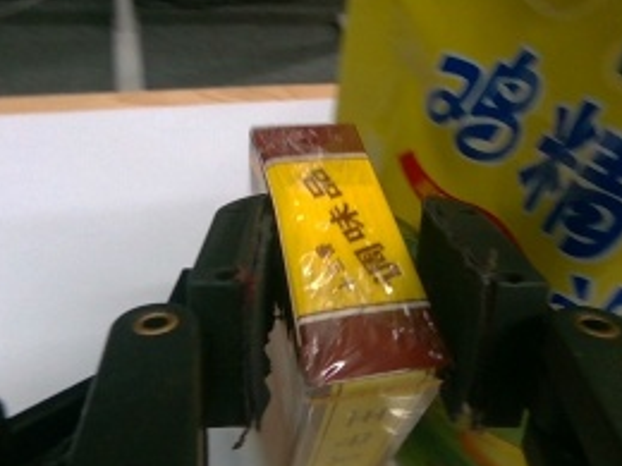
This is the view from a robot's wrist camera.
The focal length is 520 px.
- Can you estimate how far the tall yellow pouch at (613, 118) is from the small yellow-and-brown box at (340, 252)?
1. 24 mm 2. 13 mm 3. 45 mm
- 3. 45 mm
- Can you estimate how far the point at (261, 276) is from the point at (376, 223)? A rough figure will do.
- 23 mm
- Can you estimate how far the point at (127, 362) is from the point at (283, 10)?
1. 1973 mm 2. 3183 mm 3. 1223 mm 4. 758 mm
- 1. 1973 mm
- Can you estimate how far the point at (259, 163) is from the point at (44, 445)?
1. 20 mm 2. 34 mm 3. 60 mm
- 3. 60 mm
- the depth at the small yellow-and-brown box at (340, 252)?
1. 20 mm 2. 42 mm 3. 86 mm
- 3. 86 mm
